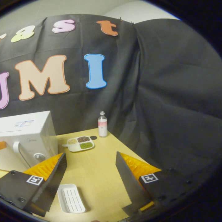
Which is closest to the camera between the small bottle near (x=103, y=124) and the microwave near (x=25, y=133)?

microwave

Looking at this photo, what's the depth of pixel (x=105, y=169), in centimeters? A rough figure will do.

38

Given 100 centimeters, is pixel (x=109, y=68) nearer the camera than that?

yes

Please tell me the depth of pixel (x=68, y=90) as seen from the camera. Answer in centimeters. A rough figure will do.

62

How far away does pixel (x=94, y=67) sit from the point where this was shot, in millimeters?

653

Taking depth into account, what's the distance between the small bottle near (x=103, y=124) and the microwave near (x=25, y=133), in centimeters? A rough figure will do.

48

